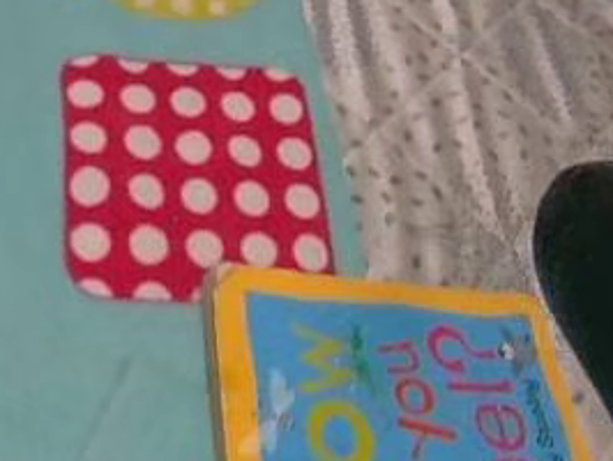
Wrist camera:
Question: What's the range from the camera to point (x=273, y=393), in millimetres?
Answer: About 423mm.

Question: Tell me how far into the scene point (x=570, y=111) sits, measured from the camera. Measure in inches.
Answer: About 24.2in.

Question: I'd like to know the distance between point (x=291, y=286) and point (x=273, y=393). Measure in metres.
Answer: About 0.056m.

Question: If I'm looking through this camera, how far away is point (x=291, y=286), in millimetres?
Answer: About 457mm.

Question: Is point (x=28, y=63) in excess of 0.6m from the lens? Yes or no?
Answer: No.

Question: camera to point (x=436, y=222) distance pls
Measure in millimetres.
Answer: About 527mm.

